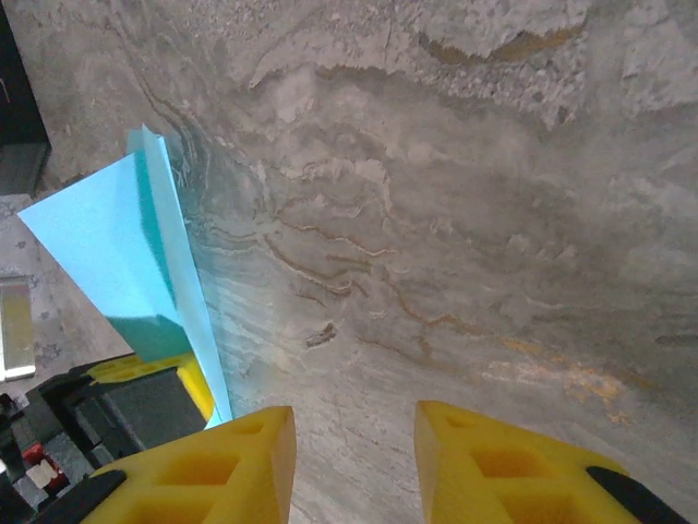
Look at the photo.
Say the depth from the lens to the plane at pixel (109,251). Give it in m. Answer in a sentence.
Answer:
Seen from the camera, the plane at pixel (109,251) lies at a depth of 0.202 m.
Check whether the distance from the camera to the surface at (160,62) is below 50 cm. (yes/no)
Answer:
Yes
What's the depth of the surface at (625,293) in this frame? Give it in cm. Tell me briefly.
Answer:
The surface at (625,293) sits 9.1 cm from the camera.
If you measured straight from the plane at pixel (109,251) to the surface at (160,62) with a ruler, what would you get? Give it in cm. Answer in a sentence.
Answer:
As the crow flies, the plane at pixel (109,251) to the surface at (160,62) is 9.8 cm.
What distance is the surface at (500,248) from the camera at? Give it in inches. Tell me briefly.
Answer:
The surface at (500,248) sits 4.3 in from the camera.
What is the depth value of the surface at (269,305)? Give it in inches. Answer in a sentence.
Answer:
The range from the camera to the surface at (269,305) is 7.7 in.
